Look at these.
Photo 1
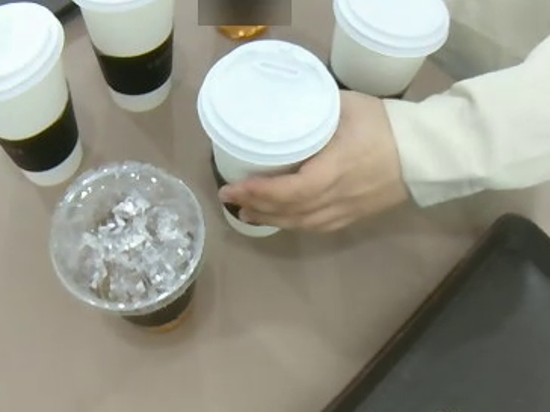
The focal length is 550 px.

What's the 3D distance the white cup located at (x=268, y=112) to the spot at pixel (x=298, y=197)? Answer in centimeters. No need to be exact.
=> 6 centimetres
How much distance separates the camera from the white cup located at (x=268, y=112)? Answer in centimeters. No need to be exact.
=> 33 centimetres
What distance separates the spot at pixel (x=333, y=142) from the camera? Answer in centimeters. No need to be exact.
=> 36 centimetres
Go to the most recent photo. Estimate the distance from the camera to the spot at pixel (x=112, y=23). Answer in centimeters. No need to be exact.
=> 40 centimetres
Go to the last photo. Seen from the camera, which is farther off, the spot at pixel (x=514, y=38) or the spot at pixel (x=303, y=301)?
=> the spot at pixel (x=514, y=38)
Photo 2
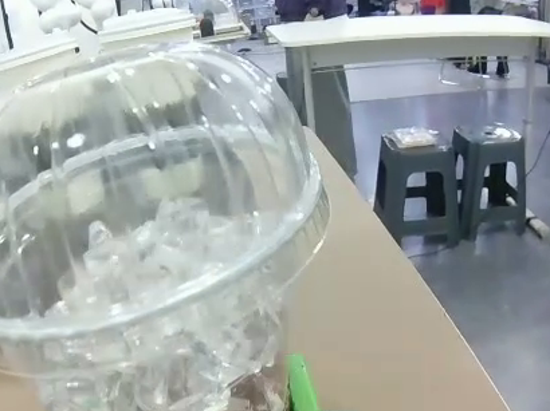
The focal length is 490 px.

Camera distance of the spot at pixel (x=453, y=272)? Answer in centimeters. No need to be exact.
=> 173 centimetres
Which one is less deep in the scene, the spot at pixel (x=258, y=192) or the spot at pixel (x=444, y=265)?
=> the spot at pixel (x=258, y=192)
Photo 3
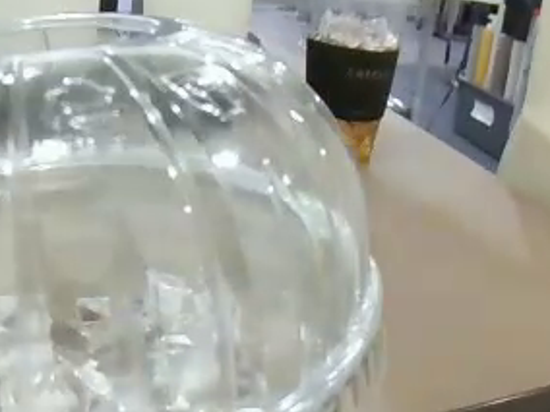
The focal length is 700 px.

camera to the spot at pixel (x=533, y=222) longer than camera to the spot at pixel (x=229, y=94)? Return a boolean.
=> true
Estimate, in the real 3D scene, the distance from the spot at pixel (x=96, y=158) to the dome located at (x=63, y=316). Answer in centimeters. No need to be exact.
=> 2 centimetres
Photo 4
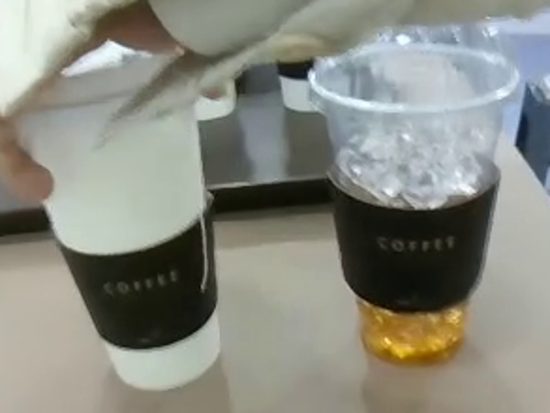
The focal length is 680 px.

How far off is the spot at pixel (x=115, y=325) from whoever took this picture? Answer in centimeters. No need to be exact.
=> 32 centimetres
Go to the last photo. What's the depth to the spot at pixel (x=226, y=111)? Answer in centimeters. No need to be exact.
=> 66 centimetres
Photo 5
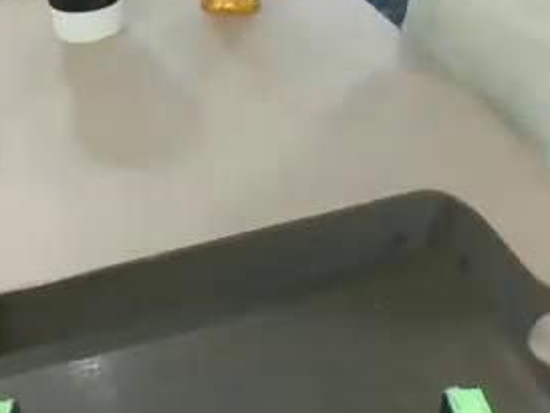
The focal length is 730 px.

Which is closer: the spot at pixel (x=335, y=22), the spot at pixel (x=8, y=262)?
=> the spot at pixel (x=8, y=262)
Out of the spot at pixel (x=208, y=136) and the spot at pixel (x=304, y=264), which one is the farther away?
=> the spot at pixel (x=208, y=136)
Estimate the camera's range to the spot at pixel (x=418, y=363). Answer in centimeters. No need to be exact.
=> 35 centimetres
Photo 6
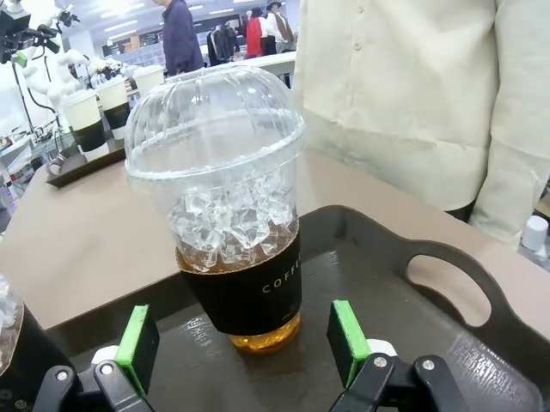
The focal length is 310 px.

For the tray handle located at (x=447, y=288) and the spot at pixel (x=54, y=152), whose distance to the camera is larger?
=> the spot at pixel (x=54, y=152)
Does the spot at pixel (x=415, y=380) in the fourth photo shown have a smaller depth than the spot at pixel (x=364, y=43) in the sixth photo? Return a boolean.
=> true
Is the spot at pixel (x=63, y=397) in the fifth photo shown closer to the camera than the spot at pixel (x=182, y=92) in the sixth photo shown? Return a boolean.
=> false
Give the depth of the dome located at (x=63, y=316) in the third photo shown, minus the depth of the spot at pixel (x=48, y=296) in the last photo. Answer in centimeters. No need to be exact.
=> -21 centimetres
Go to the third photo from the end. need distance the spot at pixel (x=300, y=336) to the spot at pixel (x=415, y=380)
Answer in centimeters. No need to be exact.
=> 7 centimetres
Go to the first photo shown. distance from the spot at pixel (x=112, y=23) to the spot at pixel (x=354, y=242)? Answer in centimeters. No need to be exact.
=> 27 centimetres
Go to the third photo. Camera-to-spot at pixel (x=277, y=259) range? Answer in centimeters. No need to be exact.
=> 9 centimetres
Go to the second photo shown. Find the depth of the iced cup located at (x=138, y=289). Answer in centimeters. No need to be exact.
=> 8 centimetres
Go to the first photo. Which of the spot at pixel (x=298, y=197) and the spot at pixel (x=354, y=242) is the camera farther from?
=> the spot at pixel (x=354, y=242)
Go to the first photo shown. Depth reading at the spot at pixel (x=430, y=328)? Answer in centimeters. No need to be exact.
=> 45 centimetres
